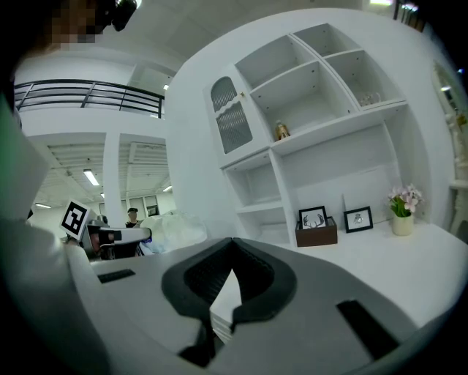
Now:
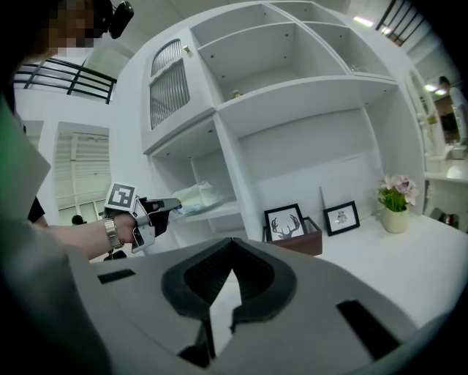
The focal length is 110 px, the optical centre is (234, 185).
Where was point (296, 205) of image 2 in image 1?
[323, 207]
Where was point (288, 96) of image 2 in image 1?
[314, 134]
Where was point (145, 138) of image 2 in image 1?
[220, 158]
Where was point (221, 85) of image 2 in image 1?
[267, 114]
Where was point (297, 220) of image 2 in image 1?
[322, 218]
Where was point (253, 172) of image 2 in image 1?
[292, 181]
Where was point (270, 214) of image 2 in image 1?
[303, 213]
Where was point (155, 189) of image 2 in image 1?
[228, 192]
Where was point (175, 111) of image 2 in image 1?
[243, 144]
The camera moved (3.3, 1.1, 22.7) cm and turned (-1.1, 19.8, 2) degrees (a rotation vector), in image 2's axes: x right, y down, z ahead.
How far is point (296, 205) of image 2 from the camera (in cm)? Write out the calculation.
In image 1: (323, 207)
Lens distortion: too large to triangulate
Depth ≈ 43.2 cm
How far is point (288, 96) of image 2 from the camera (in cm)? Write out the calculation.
In image 1: (314, 134)
Lens distortion: too large to triangulate
Depth ≈ 23.4 cm
